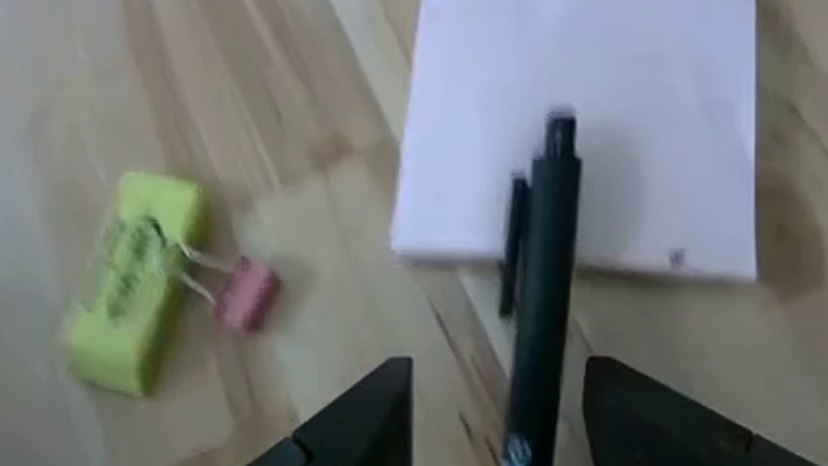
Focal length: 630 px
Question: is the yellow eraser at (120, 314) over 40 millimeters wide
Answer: no

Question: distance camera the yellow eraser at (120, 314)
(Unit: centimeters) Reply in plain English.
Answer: The camera sees the yellow eraser at (120, 314) at a depth of 13.9 centimeters.

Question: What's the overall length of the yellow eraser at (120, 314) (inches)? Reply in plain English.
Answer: The true length of the yellow eraser at (120, 314), not its pixel size, is 2.0 inches.

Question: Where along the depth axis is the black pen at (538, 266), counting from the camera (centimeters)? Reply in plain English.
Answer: In this image, the depth of the black pen at (538, 266) is roughly 12.0 centimeters.

